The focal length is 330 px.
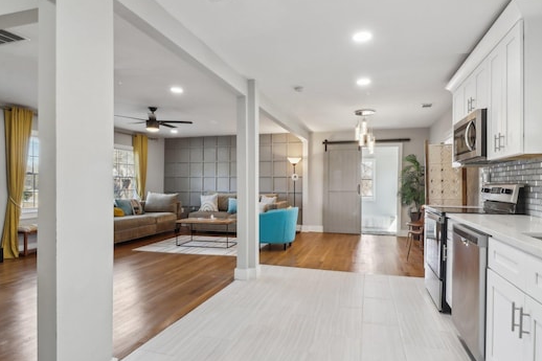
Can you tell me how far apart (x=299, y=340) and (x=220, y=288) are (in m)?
1.52

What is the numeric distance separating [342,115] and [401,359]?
4.85 meters

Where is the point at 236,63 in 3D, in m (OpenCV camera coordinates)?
(-0.36, -1.26, 3.59)

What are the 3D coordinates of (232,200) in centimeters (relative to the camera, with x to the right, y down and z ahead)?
(-93, 50, 810)

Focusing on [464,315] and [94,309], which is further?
[464,315]

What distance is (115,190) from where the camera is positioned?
7.95 m

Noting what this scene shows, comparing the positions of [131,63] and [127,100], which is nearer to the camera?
[131,63]

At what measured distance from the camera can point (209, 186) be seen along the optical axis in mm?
9407

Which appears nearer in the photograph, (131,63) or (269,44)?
(269,44)

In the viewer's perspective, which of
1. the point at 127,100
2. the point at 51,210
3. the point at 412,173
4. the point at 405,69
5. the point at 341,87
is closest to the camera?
the point at 51,210

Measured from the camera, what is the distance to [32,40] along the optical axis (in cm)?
323

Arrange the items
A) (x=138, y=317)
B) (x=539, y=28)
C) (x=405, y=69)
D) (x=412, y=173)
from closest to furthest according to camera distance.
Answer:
(x=539, y=28)
(x=138, y=317)
(x=405, y=69)
(x=412, y=173)

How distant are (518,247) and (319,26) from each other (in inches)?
85.4

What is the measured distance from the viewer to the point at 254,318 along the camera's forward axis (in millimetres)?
2816

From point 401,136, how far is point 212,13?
615cm

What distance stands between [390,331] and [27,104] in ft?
20.9

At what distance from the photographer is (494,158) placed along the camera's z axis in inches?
104

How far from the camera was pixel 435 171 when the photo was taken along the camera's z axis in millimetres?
5154

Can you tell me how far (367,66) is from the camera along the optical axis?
12.0ft

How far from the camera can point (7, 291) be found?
12.0 feet

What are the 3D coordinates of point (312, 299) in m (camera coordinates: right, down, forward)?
(0.43, 1.22, 3.28)

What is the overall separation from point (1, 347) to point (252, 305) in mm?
1922

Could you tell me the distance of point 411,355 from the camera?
2163 mm
